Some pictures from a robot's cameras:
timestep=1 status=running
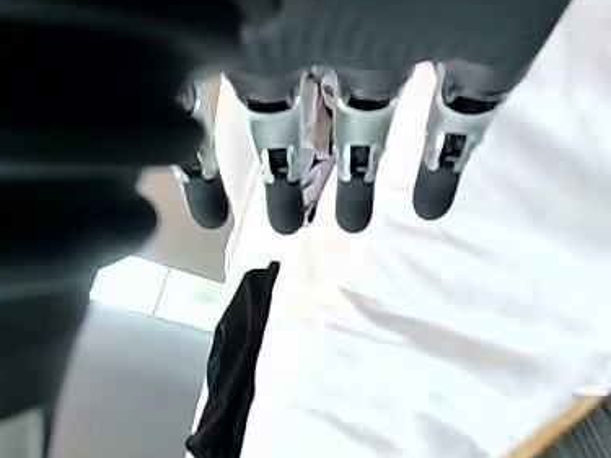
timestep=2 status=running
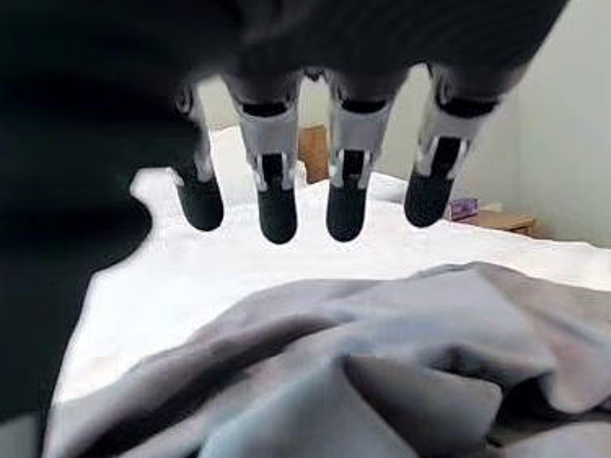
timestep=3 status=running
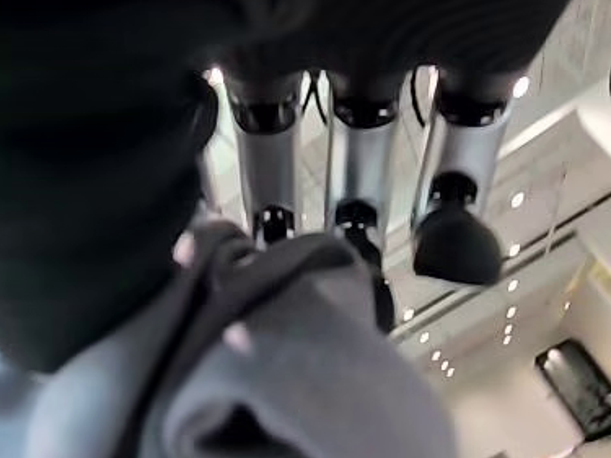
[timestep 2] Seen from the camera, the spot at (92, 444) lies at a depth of 125 mm.
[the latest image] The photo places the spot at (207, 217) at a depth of 86 mm.
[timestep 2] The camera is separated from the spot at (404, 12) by 78 mm.
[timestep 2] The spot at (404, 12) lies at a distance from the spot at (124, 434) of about 116 mm.
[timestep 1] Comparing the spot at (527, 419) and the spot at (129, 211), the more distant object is the spot at (527, 419).
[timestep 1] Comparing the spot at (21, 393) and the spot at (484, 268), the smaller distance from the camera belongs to the spot at (21, 393).
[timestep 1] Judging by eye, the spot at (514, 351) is 397 mm from the camera.
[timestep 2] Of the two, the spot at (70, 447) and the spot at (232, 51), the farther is the spot at (70, 447).
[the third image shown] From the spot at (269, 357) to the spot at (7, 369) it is 43 mm.
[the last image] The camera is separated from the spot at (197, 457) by 59 mm.
